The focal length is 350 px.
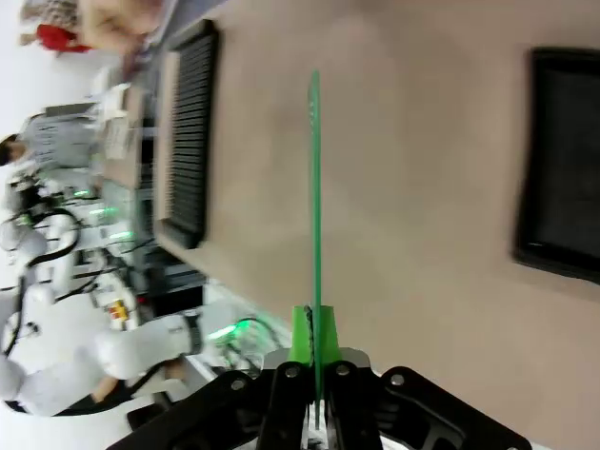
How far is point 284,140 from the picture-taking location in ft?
1.652

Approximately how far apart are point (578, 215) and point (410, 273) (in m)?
0.192

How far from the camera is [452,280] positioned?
1.070 feet

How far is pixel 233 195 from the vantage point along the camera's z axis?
0.619 m

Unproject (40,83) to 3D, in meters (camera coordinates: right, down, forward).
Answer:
(-3.456, -1.906, 3.344)

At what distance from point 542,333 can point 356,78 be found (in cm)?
35.3

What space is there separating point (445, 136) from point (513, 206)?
9.9 cm

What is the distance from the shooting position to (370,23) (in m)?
0.366

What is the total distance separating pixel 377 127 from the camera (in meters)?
0.380

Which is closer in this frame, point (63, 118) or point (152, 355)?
point (152, 355)

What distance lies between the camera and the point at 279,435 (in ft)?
0.252

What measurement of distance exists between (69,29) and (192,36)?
3358mm

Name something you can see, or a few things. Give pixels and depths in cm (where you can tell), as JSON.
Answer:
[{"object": "PCB", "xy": [314, 197]}, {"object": "black tray", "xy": [567, 158], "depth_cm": 22.5}]

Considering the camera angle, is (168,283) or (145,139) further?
(168,283)

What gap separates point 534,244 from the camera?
254 millimetres

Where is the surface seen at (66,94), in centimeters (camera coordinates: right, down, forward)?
(-318.9, -179.3, 367.2)

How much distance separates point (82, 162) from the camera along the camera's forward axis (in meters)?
2.265

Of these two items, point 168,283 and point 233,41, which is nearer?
point 233,41
